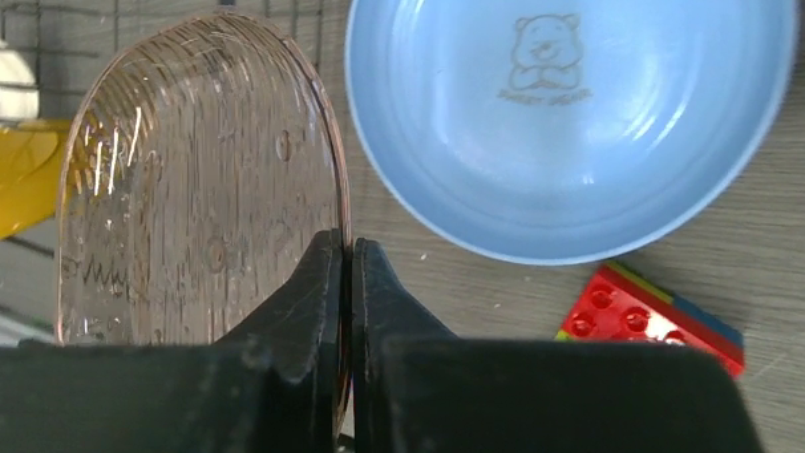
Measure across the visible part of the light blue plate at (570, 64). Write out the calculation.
Actual size ≈ 19.6 cm
Edges: (347, 64), (792, 64)
Size in pixels = 792 - 347 = 445 px
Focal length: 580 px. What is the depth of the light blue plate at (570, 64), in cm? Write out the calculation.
Distance from the camera = focal length * actual size / size in pixels = 580 * 19.6 / 445 = 25.5 cm
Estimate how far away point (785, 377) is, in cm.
24.4
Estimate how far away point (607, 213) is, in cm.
26.0
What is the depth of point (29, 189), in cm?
38.8
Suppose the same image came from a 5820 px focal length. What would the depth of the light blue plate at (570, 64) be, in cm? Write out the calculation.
Distance from the camera = focal length * actual size / size in pixels = 5820 * 19.6 / 445 = 256.3 cm
